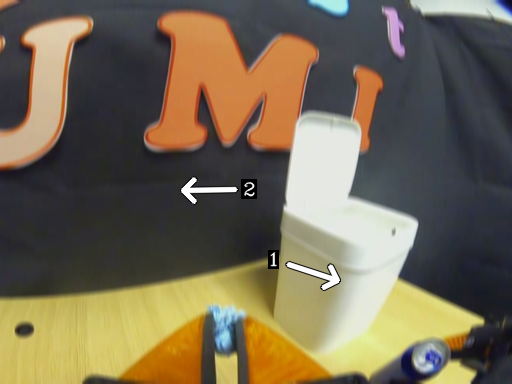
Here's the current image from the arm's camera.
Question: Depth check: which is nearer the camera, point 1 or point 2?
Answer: Point 1

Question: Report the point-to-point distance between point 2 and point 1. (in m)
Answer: 0.330 metres

